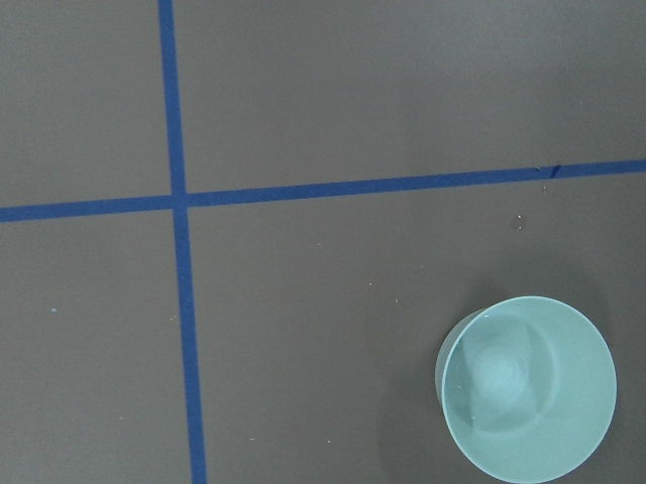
Seen from the camera, the surface at [628, 123] lies at a depth of 37.1 cm.
From the look of it, the surface at [265, 452] is 32.8 cm from the camera.
From the look of it, the surface at [277, 87] is 34.0 cm from the camera.
The surface at [416, 267] sits 34.6 cm from the camera.
Relative to the camera, the surface at [446, 308] sits at a depth of 34.8 cm.
Seen from the camera, the surface at [83, 443] lies at a depth of 31.4 cm.
